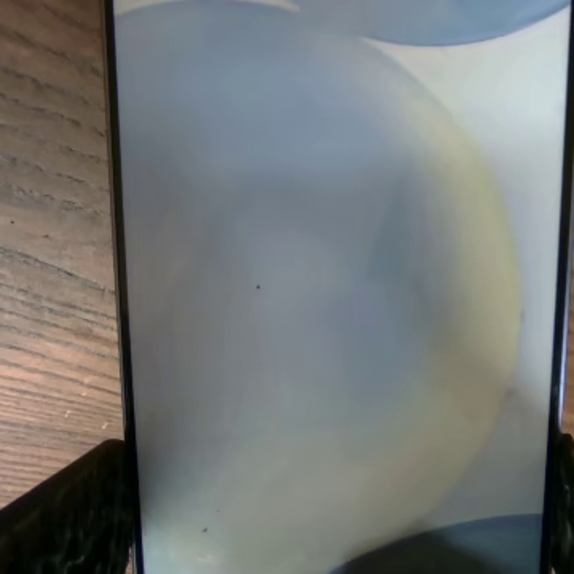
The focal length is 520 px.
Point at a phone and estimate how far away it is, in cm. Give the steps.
Position in the image: (345, 129)
Endpoints: (117, 287), (568, 287)
Size in pixels = 568 − 117 = 451 px
Physical size ≈ 7.4 cm
Distance from the camera = focal length × physical size ÷ size in pixels = 520 × 7.4 ÷ 451 = 8.5 cm
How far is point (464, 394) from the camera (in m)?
0.09
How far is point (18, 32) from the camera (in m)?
0.11
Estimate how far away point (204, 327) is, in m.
0.09
